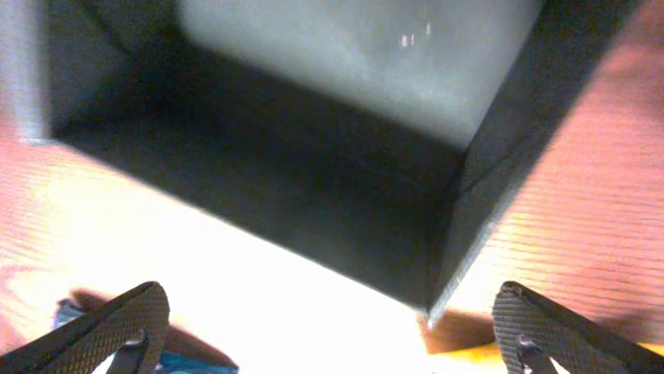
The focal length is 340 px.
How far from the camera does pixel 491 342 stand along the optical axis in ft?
0.699

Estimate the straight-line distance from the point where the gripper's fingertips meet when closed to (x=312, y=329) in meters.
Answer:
0.172

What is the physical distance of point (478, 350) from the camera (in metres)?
0.201

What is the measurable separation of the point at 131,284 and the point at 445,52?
298 mm

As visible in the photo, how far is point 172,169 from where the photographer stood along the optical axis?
0.491ft

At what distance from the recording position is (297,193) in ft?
0.551

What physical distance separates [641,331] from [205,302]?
0.936 ft

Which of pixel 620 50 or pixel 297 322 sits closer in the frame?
pixel 620 50

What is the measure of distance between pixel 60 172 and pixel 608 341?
1.081ft

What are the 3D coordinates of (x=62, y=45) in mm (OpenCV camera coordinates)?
(-109, -57, 136)

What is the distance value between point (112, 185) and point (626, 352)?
28.7 cm

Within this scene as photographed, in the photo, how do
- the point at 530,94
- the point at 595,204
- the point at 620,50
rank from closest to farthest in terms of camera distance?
the point at 530,94 < the point at 620,50 < the point at 595,204

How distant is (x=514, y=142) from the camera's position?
11.1cm

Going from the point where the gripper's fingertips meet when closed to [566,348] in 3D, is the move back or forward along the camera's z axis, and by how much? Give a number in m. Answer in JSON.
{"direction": "back", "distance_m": 0.027}

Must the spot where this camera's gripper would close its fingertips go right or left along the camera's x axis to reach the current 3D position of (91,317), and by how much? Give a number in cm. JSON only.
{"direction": "left", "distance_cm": 4.9}

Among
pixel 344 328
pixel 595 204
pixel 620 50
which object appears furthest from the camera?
pixel 344 328

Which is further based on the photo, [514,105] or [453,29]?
[453,29]

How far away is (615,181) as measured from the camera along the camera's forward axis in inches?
6.34

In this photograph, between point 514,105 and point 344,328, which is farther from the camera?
point 344,328

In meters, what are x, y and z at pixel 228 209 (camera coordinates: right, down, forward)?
(-0.041, 0.010, 0.138)

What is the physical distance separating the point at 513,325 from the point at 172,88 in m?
0.207

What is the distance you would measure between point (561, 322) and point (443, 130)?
11.9 cm

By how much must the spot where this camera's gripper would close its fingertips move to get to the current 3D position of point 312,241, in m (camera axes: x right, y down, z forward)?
(-0.006, -0.012, 0.041)

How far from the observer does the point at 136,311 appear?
8.0cm

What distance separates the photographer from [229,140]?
0.651ft

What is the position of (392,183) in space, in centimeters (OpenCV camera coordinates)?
(3.6, -0.1, 19.1)

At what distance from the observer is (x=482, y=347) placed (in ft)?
0.674
